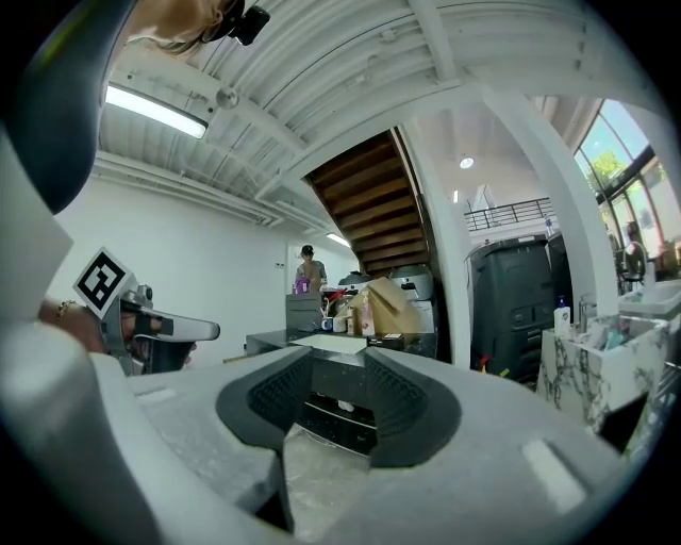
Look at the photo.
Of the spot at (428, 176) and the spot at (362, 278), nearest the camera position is the spot at (428, 176).
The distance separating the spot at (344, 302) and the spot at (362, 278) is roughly 0.75 meters.
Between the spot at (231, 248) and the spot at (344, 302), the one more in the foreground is the spot at (344, 302).
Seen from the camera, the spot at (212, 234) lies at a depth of 2.11 meters.
